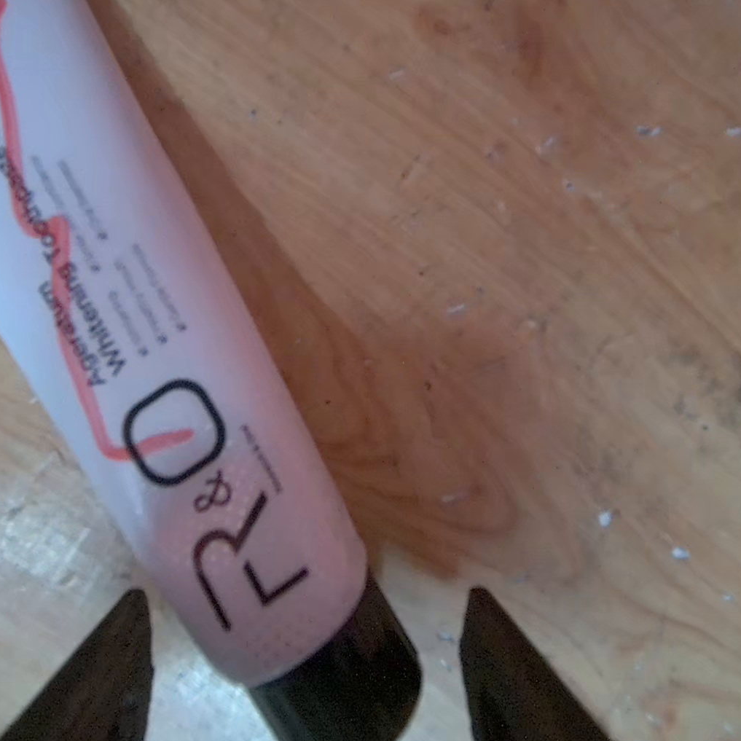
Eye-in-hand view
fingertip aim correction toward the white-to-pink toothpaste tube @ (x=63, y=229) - 1.5 in to the left, 2.6 in up
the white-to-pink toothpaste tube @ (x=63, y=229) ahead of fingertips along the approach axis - 0.6 in
